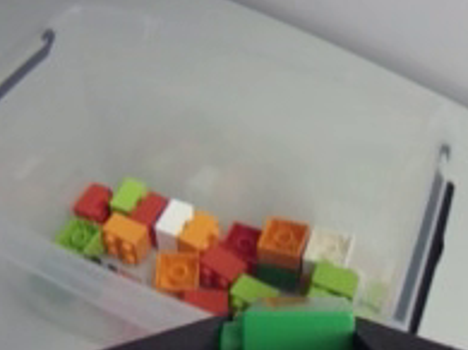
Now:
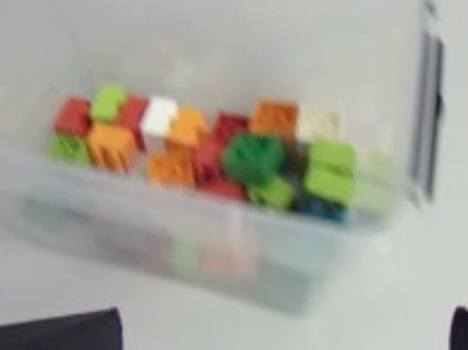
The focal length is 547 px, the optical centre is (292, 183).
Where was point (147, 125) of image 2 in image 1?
[162, 224]
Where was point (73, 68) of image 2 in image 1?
[101, 155]
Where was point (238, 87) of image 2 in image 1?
[256, 200]
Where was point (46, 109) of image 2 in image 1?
[69, 190]
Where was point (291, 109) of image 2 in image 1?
[302, 229]
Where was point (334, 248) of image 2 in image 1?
out of view
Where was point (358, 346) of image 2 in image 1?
out of view
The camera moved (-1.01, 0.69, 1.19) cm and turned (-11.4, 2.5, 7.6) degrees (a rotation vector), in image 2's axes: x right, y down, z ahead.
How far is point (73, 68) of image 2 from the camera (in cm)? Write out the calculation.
In image 1: (101, 155)
Lens distortion: too large to triangulate
Depth by eye ≈ 40.5 cm
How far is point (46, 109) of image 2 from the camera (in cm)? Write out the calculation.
In image 1: (69, 190)
Lens distortion: too large to triangulate
Depth by eye ≈ 39.1 cm
